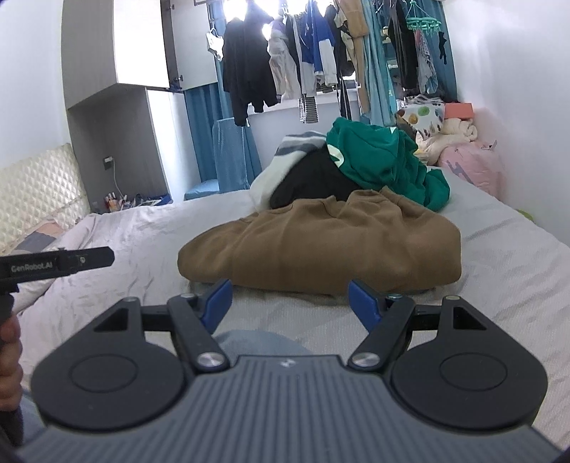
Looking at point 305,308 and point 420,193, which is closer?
point 305,308

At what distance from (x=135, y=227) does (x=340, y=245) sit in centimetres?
96.0

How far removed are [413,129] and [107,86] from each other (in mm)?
1994

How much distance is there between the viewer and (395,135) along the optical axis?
71.8 cm

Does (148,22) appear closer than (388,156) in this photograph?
No

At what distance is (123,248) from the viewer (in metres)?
0.863

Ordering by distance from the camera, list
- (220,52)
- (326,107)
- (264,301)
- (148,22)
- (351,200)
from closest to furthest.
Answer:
(264,301), (351,200), (148,22), (220,52), (326,107)

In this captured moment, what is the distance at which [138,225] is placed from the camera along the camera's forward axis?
1.030 m

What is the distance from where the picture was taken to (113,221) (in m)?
1.077

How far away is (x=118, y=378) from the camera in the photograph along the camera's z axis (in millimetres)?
43

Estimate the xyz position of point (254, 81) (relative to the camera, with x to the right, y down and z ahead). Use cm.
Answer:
(-21.9, -87.2, 151.4)

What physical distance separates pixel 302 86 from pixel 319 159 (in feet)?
4.438

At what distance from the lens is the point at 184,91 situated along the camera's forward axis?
2260 mm

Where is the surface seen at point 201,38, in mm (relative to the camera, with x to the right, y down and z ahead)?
(-838, -1738, 2021)

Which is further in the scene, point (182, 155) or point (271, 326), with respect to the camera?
point (182, 155)

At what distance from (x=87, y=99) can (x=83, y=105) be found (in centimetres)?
15.0

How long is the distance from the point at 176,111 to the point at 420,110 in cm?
201.0

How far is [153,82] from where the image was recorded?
161.0 centimetres

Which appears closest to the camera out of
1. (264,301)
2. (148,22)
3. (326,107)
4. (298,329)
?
(298,329)

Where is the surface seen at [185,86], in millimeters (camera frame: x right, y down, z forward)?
(-1003, -1288, 2201)

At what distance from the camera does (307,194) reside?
728mm

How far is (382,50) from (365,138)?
4.267ft

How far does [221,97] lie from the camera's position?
230.5cm
